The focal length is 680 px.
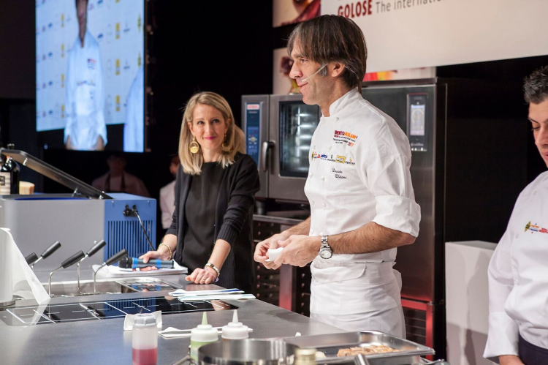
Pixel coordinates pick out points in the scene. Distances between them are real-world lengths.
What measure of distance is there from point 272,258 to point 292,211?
232 cm

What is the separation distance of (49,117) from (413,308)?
4574 mm

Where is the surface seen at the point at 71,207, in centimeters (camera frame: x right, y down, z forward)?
(-82, 10, 276)

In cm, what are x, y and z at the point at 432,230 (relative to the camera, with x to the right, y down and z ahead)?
(74, 22, 318)

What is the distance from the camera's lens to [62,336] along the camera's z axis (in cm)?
162

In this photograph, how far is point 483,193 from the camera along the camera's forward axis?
3.32m

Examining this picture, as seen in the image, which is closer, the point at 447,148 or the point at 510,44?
the point at 510,44

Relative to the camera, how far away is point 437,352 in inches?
129

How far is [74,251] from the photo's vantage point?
9.05 feet

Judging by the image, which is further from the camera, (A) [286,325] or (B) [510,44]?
(B) [510,44]

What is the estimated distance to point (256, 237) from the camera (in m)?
4.07

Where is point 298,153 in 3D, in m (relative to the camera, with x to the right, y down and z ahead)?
(0.14, -0.17, 3.93)

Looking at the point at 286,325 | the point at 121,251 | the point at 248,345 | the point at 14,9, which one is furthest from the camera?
the point at 14,9

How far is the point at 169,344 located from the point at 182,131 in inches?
60.6

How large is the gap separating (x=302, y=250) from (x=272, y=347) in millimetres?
783

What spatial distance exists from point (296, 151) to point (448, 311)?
4.58 feet

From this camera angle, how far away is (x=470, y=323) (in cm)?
280

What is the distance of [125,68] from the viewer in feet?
16.2

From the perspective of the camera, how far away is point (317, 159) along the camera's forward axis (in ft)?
6.79

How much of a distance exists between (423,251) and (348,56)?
1.50 meters

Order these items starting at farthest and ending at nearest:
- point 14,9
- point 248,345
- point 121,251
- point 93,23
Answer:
point 14,9
point 93,23
point 121,251
point 248,345

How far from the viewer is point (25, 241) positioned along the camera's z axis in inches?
105
